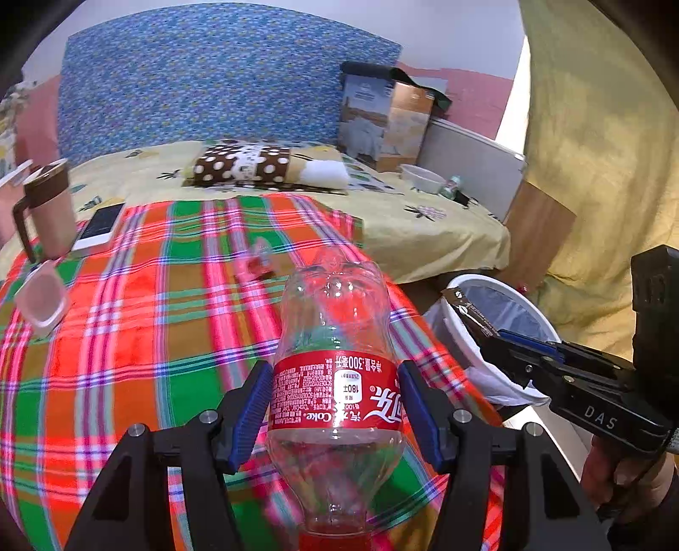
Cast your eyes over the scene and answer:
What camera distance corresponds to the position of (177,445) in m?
0.061

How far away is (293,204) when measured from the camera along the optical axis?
1.396 feet

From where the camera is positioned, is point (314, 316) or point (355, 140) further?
point (355, 140)

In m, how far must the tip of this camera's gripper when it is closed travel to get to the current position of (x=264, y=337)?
0.111

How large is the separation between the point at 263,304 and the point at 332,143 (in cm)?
147.7

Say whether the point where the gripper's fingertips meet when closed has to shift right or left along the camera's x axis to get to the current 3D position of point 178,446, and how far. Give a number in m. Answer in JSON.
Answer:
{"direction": "left", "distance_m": 0.050}

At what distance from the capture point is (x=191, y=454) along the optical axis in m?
0.055

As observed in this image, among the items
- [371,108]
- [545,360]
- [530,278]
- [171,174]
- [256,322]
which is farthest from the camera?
[371,108]

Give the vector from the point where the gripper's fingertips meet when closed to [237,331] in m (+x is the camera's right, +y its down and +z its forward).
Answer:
(-0.089, -0.005, 0.089)

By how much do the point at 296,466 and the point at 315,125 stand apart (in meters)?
1.585

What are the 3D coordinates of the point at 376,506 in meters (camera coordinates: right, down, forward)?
(0.025, 0.135, 0.128)

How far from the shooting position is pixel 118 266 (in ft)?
0.760

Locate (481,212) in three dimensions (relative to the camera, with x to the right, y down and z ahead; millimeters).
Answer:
(646, -383, 1000)

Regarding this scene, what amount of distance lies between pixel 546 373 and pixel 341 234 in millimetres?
328

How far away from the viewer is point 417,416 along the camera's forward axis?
0.085 metres

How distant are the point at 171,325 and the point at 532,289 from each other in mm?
1240

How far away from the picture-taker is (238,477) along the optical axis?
0.129 m

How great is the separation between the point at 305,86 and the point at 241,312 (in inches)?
56.02

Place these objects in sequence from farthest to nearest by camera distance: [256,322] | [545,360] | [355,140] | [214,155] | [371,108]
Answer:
[355,140], [371,108], [214,155], [256,322], [545,360]

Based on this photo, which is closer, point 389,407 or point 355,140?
point 389,407

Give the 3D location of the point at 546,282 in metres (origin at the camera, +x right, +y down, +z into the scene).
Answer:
(0.915, -0.068, 0.878)

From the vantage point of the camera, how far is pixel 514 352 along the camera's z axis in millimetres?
136

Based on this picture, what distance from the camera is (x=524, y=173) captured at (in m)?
0.829

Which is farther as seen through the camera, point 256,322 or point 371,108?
point 371,108

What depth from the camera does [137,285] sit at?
22.1 cm

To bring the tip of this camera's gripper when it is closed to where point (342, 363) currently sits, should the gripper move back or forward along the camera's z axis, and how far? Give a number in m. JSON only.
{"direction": "back", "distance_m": 0.034}

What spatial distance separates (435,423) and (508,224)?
1211 mm
